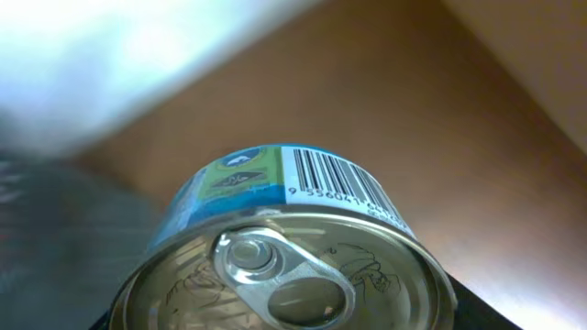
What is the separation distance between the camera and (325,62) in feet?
1.70

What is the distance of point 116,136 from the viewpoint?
53.9 cm

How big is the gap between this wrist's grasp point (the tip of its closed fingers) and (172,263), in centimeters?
4.3

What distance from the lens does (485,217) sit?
0.43 meters

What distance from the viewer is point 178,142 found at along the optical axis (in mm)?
520

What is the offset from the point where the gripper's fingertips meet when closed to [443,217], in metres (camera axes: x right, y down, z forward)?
(0.225, 0.044, 0.341)

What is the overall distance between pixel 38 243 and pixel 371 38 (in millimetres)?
612

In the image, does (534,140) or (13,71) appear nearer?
(13,71)

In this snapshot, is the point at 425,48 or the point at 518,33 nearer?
the point at 518,33

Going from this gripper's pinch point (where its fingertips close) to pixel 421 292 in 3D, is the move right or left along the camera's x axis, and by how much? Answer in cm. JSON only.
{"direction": "right", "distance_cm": 3.1}

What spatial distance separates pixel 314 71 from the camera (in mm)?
516

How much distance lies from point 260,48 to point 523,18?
0.40 m

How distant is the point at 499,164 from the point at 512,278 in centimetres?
16.1

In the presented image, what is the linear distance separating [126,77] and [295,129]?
27.7 centimetres

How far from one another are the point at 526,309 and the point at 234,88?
0.55 metres

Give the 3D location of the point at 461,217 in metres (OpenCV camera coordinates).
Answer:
(0.250, 0.079, 0.433)

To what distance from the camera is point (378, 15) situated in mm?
523

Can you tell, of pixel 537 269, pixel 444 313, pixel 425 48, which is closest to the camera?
pixel 444 313

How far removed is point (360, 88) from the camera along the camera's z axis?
498 millimetres

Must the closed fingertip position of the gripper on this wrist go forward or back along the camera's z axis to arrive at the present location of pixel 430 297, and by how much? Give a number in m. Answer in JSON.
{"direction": "back", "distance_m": 0.022}

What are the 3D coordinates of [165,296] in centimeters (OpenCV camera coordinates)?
(-2.9, 3.0, 6.7)

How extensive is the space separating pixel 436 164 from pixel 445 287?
0.43 m

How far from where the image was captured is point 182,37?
1.471 feet

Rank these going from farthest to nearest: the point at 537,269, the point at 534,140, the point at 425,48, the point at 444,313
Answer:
the point at 425,48 > the point at 534,140 > the point at 537,269 > the point at 444,313

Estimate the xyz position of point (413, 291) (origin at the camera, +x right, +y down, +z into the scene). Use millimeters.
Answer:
(29, 30, 70)

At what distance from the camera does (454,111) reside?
1.537ft

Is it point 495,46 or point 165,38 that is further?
point 495,46
